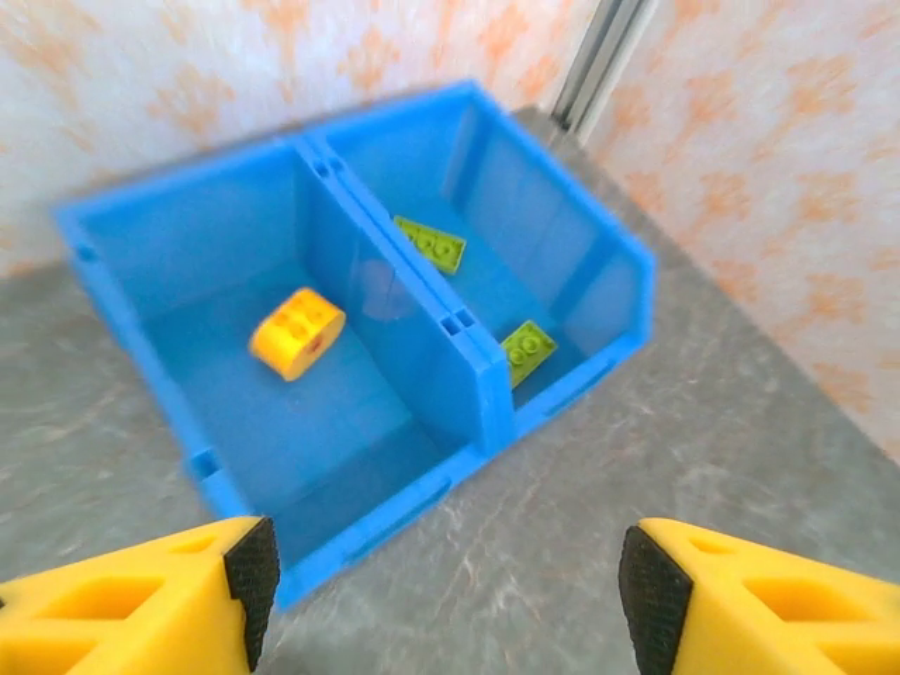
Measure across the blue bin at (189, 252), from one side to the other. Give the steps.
True span ≈ 24.6 cm
Opposite edges: (268, 140), (484, 463)
Span in the image = √((484 − 268)² + (463 − 140)²) = 389 px
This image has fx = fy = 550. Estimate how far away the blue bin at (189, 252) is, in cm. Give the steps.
Distance from the camera = focal length × true span ÷ span in the image = 550 × 24.6 ÷ 389 = 34.8 cm
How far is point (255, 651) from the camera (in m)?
0.086
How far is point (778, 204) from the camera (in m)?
0.519
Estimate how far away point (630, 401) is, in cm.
44.6
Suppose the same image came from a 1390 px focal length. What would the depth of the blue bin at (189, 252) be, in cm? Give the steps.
Distance from the camera = focal length × true span ÷ span in the image = 1390 × 24.6 ÷ 389 = 87.9 cm
